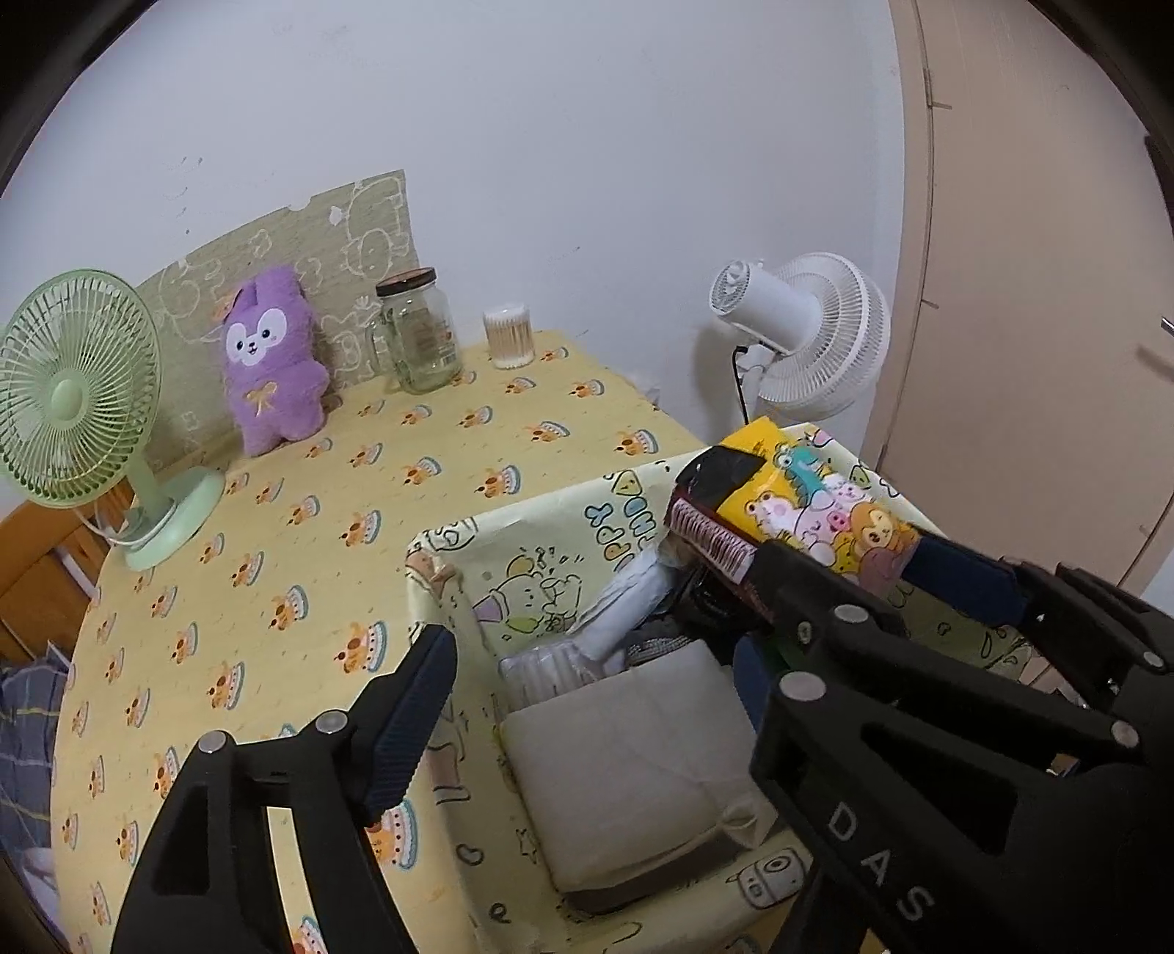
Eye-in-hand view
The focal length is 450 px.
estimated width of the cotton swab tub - 5.5 cm
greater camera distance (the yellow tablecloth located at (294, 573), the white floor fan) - the white floor fan
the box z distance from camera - 16.9 cm
